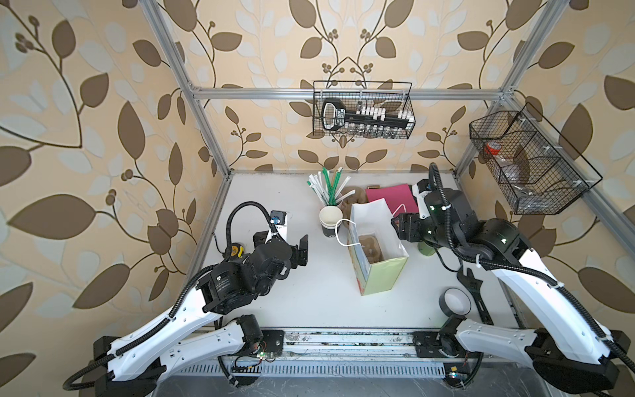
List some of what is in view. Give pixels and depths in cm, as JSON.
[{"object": "stack of paper cups", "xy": [329, 215], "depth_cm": 91.7}, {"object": "single brown pulp cup carrier", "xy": [369, 243], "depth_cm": 95.5}, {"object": "green wrapped straw", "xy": [332, 186], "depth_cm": 97.5}, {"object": "grey tape roll", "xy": [453, 301], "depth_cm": 83.6}, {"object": "red capped clear bottle", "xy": [491, 147], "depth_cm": 88.2}, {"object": "white wrapped straw", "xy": [316, 182], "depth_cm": 94.3}]
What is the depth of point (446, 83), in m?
0.912
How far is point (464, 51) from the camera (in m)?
0.825
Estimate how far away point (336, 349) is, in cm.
74.9
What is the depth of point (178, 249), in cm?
88.5
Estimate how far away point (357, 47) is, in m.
0.823
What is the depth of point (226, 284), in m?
0.442
